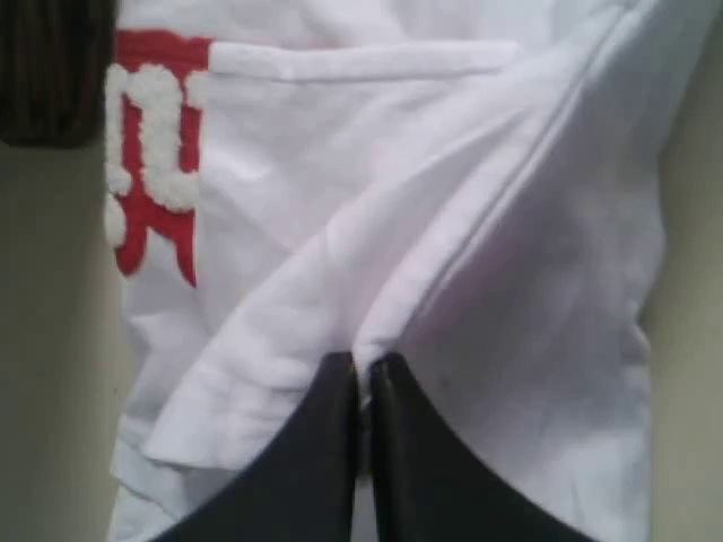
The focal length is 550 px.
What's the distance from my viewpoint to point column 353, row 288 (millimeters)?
It's 129 millimeters away.

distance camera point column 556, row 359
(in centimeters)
15 centimeters from the camera.

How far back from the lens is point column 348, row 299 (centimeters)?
About 13 centimeters from the camera.

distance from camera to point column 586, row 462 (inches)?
Estimated at 6 inches.

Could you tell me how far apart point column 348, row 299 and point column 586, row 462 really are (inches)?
Approximately 3 inches.

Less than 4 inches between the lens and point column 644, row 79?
No

